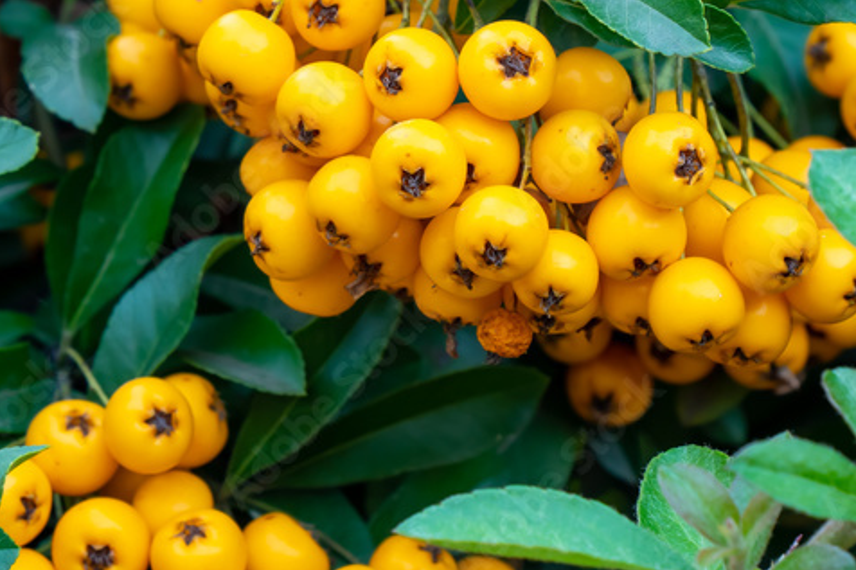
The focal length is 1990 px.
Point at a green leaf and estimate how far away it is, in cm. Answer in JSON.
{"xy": [549, 533], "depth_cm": 15.5}
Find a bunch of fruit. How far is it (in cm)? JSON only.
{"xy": [484, 173], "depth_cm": 18.9}
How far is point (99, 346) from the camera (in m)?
0.229
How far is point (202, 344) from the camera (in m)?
0.226
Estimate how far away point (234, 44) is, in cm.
19.0
